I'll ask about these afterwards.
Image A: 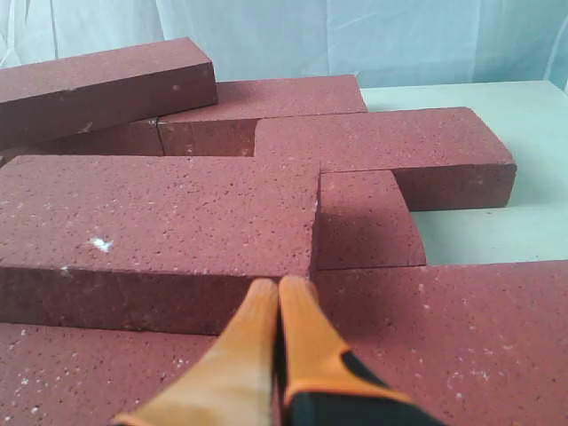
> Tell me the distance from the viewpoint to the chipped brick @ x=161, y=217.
10.5 inches
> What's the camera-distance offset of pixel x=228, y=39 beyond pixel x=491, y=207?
9.8 inches
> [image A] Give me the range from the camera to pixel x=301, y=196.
10.8 inches
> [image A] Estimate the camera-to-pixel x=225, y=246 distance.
9.5 inches
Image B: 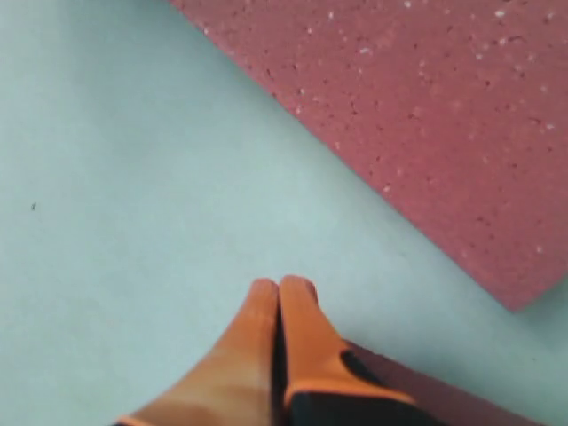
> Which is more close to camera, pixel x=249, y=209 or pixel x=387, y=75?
pixel x=387, y=75
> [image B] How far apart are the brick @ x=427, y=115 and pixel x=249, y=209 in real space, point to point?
3.6 inches
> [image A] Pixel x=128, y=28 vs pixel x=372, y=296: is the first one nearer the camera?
no
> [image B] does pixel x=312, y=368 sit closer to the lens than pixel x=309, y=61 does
yes
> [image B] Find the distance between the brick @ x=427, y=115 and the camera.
5.2 inches
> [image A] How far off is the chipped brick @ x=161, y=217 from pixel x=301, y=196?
3.4 inches
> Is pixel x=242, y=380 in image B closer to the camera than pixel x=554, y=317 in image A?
yes
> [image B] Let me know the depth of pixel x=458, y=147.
5.2 inches
